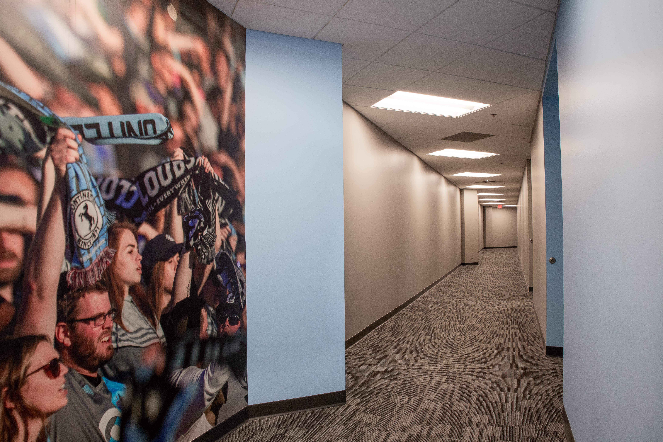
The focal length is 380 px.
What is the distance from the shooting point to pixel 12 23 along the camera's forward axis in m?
1.27

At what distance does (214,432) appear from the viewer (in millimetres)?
2258

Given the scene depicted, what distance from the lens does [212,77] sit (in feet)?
7.50

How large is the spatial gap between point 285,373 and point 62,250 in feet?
5.59

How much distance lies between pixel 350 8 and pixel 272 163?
111 cm

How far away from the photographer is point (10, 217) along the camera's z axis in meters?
1.27

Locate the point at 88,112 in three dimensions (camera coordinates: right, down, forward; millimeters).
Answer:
(-1008, -452, 1559)

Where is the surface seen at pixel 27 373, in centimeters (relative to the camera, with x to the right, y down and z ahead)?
(-106, 53, 131)

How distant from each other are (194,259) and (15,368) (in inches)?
37.6

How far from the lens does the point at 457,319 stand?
5.26 m

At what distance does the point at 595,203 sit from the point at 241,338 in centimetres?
210

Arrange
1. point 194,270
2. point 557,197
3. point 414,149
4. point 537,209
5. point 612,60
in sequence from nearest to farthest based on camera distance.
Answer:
point 612,60, point 194,270, point 557,197, point 537,209, point 414,149

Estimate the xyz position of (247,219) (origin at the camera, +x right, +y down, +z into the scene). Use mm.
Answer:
(-571, -13, 2545)

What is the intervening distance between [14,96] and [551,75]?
347 cm

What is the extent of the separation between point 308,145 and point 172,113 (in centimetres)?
101

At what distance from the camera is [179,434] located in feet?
6.61

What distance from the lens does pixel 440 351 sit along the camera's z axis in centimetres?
393

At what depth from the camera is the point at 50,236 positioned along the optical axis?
4.59ft

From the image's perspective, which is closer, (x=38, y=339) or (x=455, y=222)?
(x=38, y=339)

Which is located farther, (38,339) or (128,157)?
(128,157)

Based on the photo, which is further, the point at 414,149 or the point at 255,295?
the point at 414,149

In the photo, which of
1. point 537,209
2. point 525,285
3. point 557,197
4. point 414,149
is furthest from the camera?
point 525,285

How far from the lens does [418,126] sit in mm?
4996
